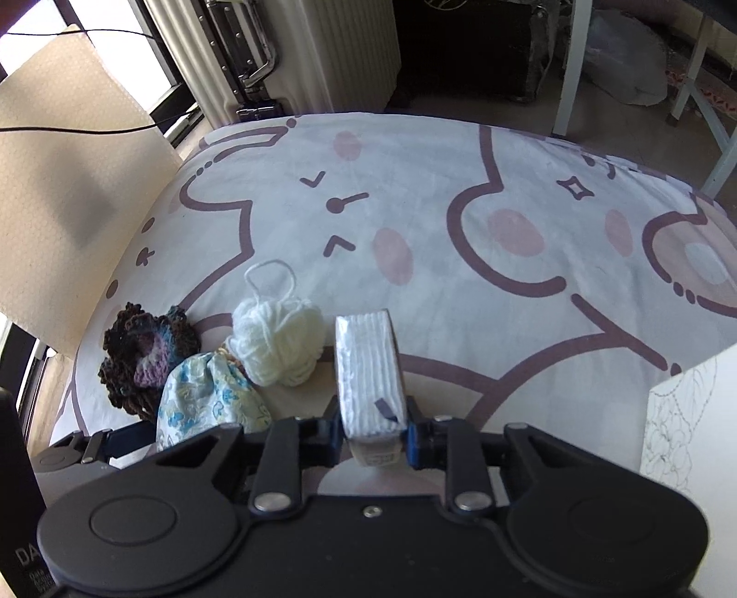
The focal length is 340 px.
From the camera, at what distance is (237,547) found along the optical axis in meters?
0.042

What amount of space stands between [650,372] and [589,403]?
2.26 inches

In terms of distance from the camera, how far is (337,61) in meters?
0.328

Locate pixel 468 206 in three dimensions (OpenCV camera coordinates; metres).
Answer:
(0.073, -0.087, 0.254)

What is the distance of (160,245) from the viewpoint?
0.990 feet

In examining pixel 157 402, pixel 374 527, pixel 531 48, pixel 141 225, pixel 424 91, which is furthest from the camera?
pixel 424 91

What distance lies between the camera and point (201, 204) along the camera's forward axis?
1.031 feet

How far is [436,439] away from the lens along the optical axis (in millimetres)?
91

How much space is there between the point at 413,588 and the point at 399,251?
225mm

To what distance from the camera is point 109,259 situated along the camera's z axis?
32.4 centimetres

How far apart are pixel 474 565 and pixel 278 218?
0.939 ft

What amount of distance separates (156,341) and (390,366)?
177 mm

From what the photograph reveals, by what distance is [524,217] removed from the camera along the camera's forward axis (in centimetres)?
24.3

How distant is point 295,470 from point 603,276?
0.246 metres

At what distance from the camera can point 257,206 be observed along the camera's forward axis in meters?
0.293

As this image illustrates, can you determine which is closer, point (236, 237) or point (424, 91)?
point (236, 237)

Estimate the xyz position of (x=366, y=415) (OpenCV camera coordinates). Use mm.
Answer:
(-3, 31, 105)

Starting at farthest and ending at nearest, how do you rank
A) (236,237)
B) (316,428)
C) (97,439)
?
(236,237) → (97,439) → (316,428)

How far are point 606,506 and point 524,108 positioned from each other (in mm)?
742

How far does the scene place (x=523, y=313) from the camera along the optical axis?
8.29 inches

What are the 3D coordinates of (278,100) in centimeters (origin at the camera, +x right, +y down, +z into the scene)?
(-12.5, -28.0, 36.3)

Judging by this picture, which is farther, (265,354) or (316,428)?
(265,354)
